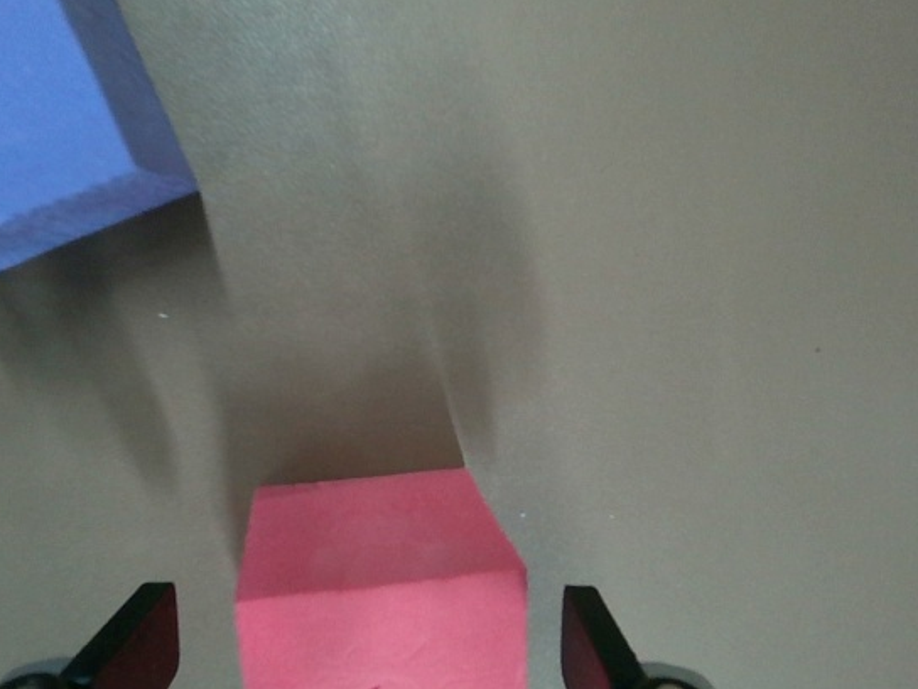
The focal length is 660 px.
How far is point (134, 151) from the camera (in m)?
0.112
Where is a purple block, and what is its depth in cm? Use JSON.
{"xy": [21, 135], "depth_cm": 10.5}
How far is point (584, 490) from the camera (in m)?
0.201
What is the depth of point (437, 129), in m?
0.172
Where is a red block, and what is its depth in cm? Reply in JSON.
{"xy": [380, 595], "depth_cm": 13.2}
